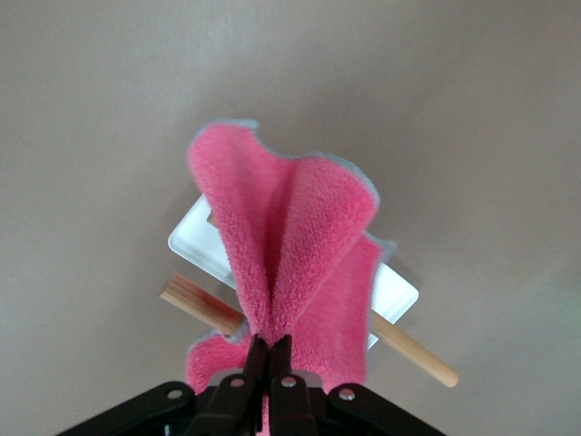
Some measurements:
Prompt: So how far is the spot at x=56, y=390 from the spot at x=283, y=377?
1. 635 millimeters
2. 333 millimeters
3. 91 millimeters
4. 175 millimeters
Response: 2

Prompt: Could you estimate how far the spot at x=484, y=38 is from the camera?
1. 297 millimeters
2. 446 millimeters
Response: 1

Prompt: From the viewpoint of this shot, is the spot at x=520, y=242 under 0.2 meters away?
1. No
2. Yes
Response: 1

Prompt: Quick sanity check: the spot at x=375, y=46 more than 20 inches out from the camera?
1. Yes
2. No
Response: 2

